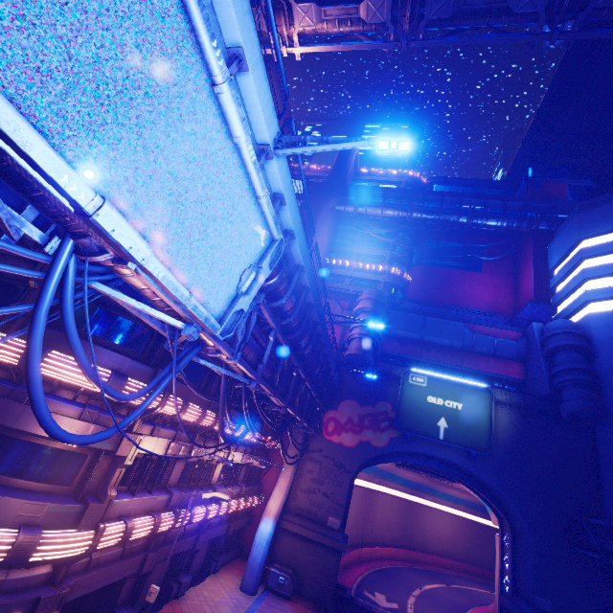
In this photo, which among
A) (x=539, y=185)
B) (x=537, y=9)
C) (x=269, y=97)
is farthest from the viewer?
(x=539, y=185)

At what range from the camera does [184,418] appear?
14070 mm

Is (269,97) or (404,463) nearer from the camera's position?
(269,97)

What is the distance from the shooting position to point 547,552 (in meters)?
21.6

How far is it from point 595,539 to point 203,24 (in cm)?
3099

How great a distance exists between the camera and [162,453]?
13.6 metres

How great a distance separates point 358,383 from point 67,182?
2832cm

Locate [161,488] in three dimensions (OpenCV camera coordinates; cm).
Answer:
(-697, 877, 1473)

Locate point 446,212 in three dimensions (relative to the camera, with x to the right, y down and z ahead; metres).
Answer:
(19.81, -13.32, 43.28)

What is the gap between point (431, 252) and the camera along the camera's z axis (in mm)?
47656

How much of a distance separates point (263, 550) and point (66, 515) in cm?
1588

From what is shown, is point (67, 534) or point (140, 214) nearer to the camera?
point (140, 214)

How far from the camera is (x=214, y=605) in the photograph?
17453 mm

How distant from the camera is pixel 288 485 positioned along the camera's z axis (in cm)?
2431

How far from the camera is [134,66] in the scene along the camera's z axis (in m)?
3.68

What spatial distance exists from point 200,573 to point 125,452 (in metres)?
15.8

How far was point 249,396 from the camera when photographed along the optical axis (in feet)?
48.9

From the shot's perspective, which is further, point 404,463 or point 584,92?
point 584,92

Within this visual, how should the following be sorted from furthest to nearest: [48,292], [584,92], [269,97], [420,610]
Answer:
[584,92] > [420,610] > [269,97] > [48,292]

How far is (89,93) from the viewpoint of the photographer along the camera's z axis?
337cm

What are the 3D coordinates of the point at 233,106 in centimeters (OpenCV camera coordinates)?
(-120, -326, 500)

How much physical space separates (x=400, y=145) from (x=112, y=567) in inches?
695

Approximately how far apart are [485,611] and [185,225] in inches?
1928
